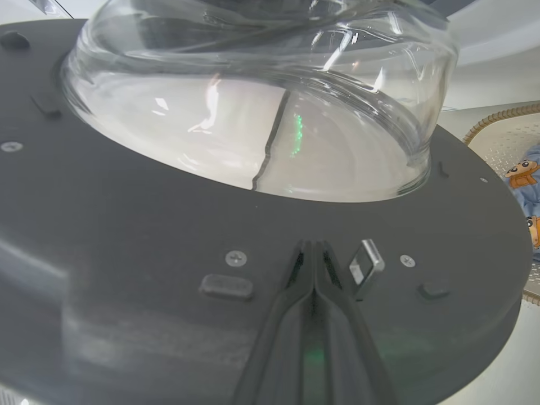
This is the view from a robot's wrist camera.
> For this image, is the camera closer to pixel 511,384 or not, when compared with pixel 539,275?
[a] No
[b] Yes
[a] No
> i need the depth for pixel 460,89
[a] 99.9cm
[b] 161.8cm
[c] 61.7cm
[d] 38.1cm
[d] 38.1cm
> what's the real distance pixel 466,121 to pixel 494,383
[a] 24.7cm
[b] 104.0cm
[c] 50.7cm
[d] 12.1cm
[c] 50.7cm
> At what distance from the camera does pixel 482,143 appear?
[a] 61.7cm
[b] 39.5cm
[b] 39.5cm
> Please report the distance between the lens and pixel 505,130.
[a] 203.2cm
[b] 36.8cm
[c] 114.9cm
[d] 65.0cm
[b] 36.8cm
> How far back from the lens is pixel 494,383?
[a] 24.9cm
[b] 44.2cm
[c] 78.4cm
[b] 44.2cm
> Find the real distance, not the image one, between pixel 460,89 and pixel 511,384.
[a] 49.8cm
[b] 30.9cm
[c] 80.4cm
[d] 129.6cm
[a] 49.8cm
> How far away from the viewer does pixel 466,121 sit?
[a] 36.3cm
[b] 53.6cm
[b] 53.6cm
